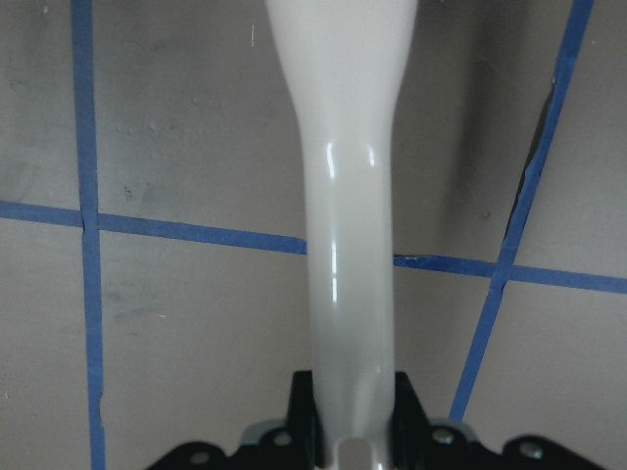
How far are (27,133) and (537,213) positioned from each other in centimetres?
27.8

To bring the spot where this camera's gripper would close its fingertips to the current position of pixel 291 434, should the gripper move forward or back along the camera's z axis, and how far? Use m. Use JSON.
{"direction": "back", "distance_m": 0.045}

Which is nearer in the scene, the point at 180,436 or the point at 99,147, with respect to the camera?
the point at 99,147

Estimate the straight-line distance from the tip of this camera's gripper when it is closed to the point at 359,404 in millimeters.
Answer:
39

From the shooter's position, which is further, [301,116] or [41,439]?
[41,439]

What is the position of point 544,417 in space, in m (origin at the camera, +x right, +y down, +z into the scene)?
(0.155, 0.122, 0.306)

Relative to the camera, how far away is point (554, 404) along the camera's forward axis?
0.992ft

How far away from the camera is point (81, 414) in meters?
0.302

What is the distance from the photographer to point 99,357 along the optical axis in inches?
11.27

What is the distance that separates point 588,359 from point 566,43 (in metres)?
0.193

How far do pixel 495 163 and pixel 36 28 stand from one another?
0.241 meters

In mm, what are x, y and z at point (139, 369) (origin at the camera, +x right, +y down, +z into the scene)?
(-112, 85, 290)

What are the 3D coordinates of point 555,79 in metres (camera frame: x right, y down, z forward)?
(0.122, -0.079, 0.229)

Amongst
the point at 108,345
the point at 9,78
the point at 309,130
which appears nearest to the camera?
the point at 309,130

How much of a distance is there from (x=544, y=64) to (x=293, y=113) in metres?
0.128

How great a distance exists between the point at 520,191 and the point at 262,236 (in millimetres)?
145

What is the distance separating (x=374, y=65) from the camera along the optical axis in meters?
0.111

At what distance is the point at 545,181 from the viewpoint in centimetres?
24.7

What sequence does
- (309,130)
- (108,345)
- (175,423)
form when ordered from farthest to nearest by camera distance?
(175,423), (108,345), (309,130)

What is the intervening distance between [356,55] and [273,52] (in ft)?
0.420

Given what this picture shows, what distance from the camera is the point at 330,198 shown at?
115mm

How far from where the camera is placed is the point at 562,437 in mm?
312

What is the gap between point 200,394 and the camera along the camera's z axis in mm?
297

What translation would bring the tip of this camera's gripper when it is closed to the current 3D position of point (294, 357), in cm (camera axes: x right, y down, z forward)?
(-2.5, 1.9, 12.7)

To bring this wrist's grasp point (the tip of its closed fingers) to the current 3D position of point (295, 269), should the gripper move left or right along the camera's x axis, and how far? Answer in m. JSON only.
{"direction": "left", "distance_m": 0.024}

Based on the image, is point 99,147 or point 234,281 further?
point 234,281

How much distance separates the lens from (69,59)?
22.4 centimetres
